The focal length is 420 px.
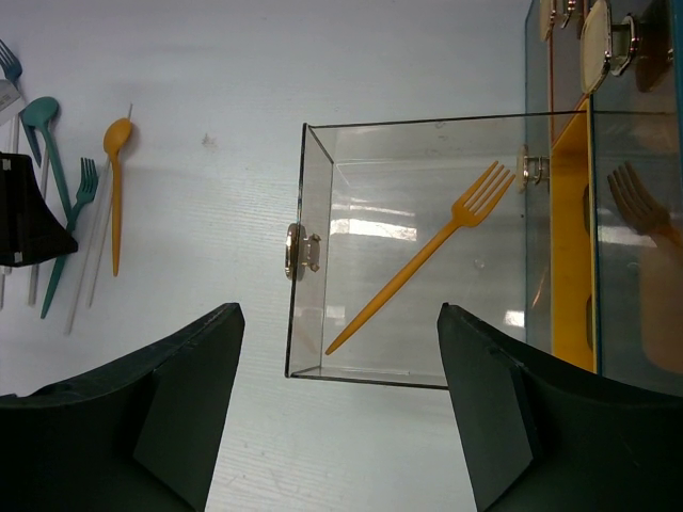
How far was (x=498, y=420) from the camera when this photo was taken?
0.09m

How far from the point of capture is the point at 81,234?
1.492 ft

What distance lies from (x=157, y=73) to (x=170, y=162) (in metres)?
0.11

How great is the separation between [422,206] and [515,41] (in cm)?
18.6

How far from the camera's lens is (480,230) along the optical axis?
1.228 ft

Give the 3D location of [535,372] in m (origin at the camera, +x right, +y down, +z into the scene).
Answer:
(0.039, 0.023, 0.082)

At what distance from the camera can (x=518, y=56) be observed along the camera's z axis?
39.6 cm

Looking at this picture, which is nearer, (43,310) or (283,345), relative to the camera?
(283,345)

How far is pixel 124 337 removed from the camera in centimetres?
42.3

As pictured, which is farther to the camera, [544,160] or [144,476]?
[544,160]

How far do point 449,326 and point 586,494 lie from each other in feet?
0.23

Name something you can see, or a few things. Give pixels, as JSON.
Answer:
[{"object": "clear box", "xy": [303, 213]}, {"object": "orange fork", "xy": [427, 250]}]

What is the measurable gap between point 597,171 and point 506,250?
0.16m

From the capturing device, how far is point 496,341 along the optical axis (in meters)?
0.10

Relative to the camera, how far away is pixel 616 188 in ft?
0.63

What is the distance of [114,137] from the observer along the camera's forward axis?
45.6 centimetres

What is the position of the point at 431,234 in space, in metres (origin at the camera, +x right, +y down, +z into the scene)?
(0.085, -0.018, 0.383)
